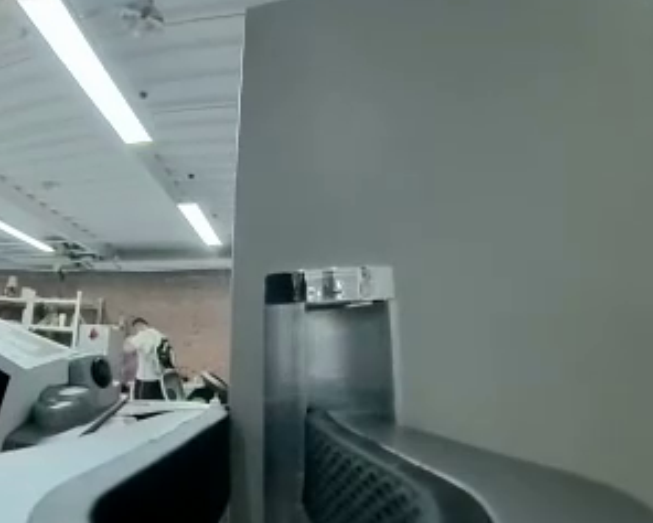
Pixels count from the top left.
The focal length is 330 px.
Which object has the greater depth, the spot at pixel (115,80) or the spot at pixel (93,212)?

the spot at pixel (93,212)

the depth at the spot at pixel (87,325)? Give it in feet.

approximately 13.3ft

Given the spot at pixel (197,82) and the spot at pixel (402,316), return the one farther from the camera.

the spot at pixel (197,82)

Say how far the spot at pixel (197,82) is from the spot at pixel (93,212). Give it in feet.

approximately 8.5ft

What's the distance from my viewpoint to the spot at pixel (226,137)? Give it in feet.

approximately 8.3ft

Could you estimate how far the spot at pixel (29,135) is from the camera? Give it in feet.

approximately 6.8ft

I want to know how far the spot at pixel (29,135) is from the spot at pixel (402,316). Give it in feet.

approximately 11.1ft

